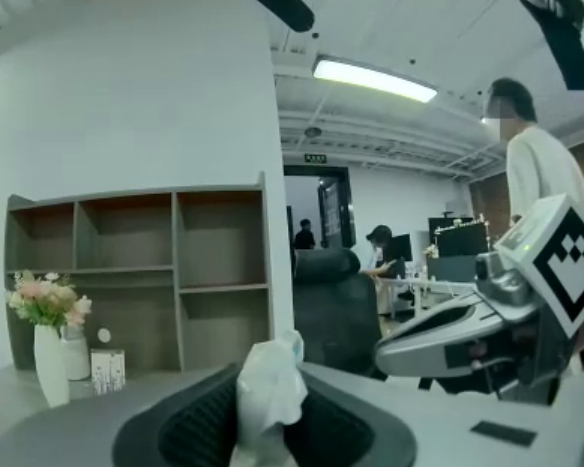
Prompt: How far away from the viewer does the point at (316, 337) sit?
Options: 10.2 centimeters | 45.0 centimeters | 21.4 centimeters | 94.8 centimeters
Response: 94.8 centimeters

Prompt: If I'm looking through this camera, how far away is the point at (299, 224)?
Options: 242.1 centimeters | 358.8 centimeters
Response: 358.8 centimeters

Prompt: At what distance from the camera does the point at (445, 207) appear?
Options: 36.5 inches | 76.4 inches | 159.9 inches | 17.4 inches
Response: 159.9 inches

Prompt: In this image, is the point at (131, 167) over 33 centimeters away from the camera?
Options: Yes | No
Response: Yes

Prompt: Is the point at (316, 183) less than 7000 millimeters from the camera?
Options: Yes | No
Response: Yes

